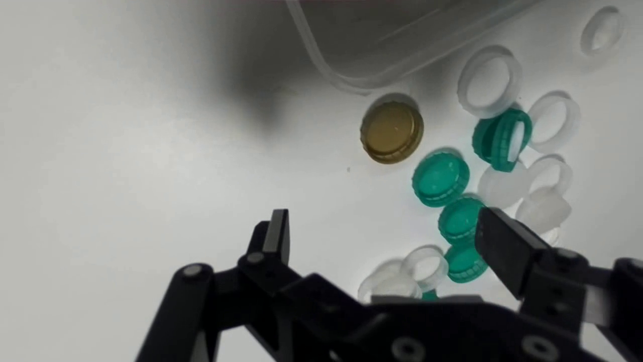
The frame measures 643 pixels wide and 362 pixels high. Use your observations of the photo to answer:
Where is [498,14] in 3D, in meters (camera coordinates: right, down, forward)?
(0.108, -0.099, 0.205)

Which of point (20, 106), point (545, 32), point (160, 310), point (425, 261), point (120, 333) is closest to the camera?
point (160, 310)

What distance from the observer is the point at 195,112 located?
191mm

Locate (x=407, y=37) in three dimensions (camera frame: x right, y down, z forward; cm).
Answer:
(5.2, -8.2, 19.7)

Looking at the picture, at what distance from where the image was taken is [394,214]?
257 millimetres

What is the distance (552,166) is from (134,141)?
29.9cm

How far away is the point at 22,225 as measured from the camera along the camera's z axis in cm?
19.8

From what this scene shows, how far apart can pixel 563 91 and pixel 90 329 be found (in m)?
0.372

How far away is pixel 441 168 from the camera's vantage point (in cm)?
24.5

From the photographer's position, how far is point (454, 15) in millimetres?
198

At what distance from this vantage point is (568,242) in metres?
0.322

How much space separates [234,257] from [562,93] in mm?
259

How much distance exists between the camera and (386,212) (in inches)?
10.00

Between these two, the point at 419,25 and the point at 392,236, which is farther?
the point at 392,236

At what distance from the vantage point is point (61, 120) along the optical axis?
177mm

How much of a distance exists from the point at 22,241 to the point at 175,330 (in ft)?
0.597

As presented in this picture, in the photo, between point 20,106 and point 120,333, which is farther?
point 120,333
